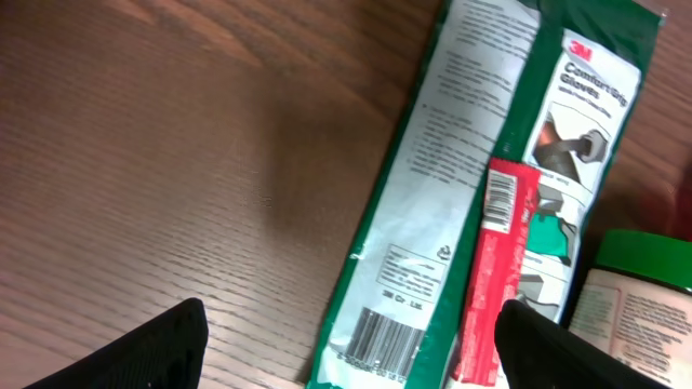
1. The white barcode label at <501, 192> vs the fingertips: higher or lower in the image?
In the image, the white barcode label at <501, 192> appears higher than the fingertips.
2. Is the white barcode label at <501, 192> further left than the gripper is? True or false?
false
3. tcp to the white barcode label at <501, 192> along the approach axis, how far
Estimated 10.4 centimeters.
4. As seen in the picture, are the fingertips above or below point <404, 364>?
The fingertips appear above point <404, 364> in the picture.
